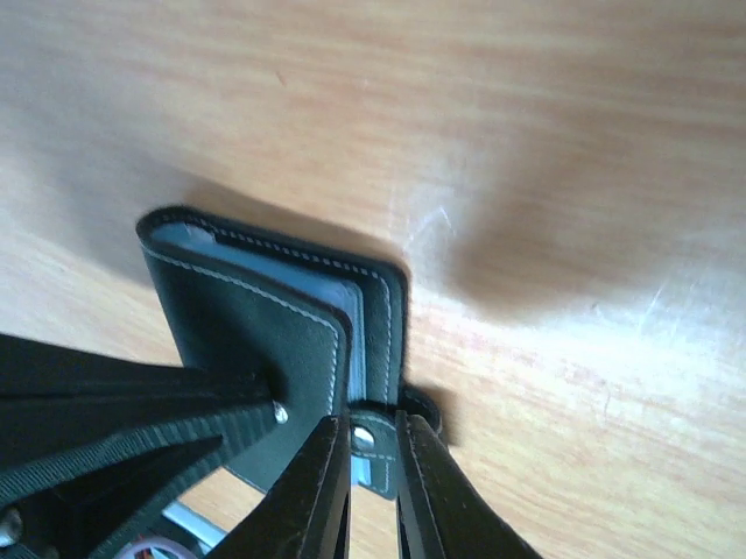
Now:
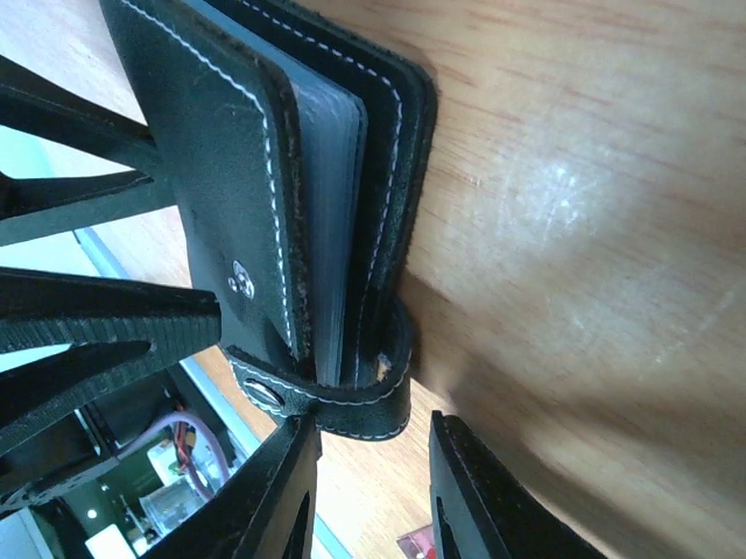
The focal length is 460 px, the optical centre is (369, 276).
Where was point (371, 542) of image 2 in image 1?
out of view
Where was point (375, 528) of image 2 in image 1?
out of view
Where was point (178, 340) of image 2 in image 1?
on the gripper
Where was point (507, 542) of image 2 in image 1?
on the gripper
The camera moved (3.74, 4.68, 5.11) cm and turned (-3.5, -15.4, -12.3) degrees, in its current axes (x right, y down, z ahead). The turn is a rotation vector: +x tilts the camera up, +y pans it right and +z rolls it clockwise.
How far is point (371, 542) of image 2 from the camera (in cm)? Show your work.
Match in image 1: out of view, so can't triangulate
Depth ≈ 19.0 cm
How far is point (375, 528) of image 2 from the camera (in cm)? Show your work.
Match in image 1: out of view, so can't triangulate
Depth ≈ 17.6 cm
